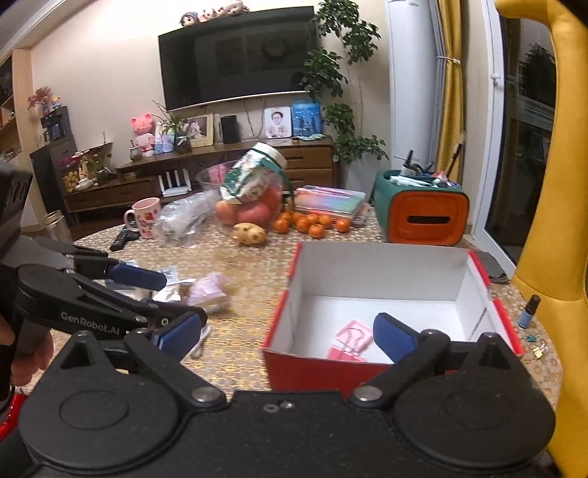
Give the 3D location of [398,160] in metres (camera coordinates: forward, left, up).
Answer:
(1.586, -0.703, 0.578)

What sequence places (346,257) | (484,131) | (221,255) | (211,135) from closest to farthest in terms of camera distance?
(346,257), (221,255), (484,131), (211,135)

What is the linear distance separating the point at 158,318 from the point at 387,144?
6.140ft

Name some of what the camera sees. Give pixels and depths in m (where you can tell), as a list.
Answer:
- box [331, 364]: 0.230 m
- fruit bowl [254, 205]: 0.651 m
- remote [123, 236]: 0.691 m
- small blue bottle [528, 313]
- mug [145, 216]: 0.665 m
- yellow chair [551, 220]

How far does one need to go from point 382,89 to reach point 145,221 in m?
1.67

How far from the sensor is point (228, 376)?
13.23 inches

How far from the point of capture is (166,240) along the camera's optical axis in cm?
65.3

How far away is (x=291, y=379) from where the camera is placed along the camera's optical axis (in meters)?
0.26

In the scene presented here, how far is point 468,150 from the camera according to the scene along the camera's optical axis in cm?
129.1

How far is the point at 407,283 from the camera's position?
1.344ft

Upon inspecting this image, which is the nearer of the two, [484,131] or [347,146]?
[484,131]

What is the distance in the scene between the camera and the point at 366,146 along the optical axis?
1.60 meters

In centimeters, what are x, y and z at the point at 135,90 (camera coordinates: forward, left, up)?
(173.1, 128.1, 134.2)

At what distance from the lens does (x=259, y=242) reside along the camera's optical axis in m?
0.61

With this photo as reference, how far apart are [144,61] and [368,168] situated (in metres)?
1.97

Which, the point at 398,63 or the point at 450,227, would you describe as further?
the point at 398,63

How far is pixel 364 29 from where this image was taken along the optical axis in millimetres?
1205

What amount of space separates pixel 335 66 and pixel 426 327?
1.67m
